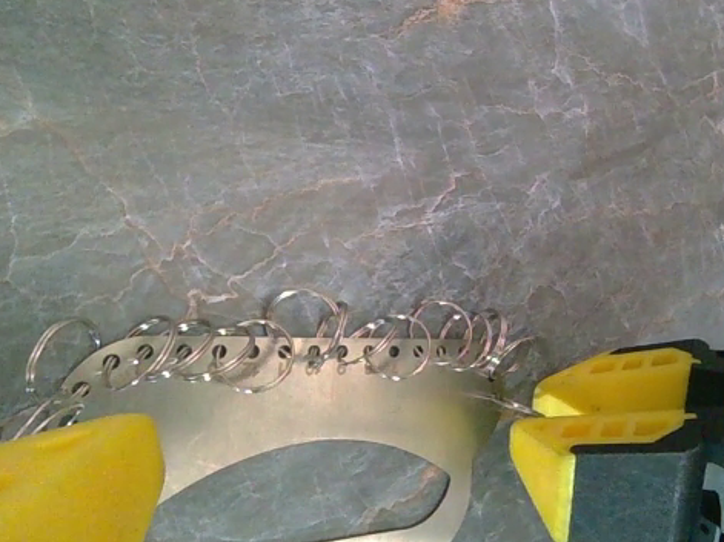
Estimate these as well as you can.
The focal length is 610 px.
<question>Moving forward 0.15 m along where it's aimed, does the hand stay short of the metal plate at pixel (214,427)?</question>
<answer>No.</answer>
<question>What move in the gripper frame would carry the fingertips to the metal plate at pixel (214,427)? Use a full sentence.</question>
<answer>The TCP reaches the metal plate at pixel (214,427) after a tool-frame translation of 0.070 m to the left, 0.063 m down and 0.060 m forward.</answer>
